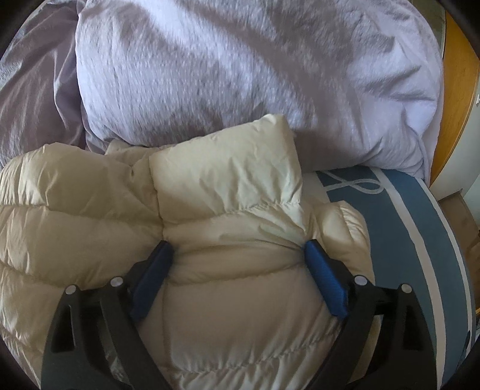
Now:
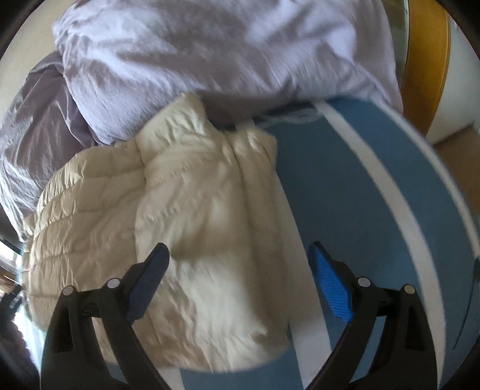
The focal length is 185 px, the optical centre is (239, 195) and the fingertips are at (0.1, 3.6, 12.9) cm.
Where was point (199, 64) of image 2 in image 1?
[301, 74]
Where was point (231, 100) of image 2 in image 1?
[319, 145]
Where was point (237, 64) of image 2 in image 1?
[337, 98]
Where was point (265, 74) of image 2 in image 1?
[359, 125]
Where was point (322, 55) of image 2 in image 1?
[402, 124]
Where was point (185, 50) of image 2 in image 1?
[287, 44]
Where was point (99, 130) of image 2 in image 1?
[94, 113]
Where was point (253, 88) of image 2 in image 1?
[346, 139]
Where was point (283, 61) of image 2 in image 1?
[374, 116]
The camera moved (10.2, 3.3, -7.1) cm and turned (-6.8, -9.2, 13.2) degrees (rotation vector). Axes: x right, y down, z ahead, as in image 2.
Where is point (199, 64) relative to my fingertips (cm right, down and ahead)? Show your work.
In image 1: (301, 74)
Lens distortion: too large to triangulate
Depth ≈ 17.2 cm
Right of the camera ≈ -4.6 cm
Down from the camera ≈ -15.3 cm
From the fingertips = (right, down, depth) - fingertips = (-4.6, -15.3, 17.2) - (0.1, 3.6, 12.9) = (-4.7, -18.9, 4.3) cm
Would closing now pinch that exact spot? no
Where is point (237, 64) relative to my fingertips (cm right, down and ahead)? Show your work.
In image 1: (337, 98)
Lens distortion: too large to triangulate
Depth ≈ 18.1 cm
Right of the camera ≈ -0.2 cm
Down from the camera ≈ -15.8 cm
From the fingertips = (right, down, depth) - fingertips = (-0.2, -15.8, 18.1) - (0.1, 3.6, 12.9) = (-0.3, -19.4, 5.2) cm
Would closing now pinch that exact spot? no
